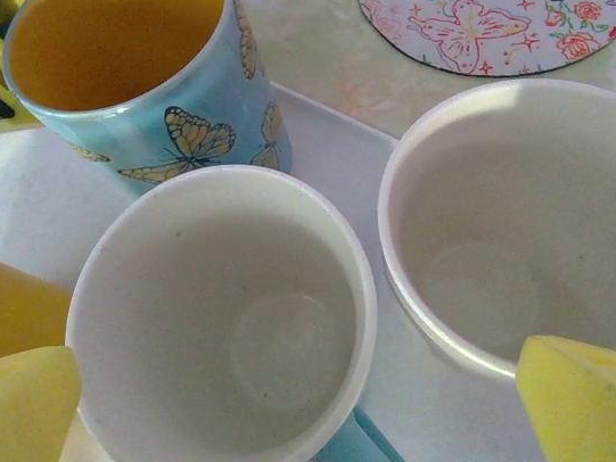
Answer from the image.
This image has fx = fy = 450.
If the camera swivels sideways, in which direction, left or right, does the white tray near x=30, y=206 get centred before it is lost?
Left
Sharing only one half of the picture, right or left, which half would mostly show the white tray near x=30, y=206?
Left
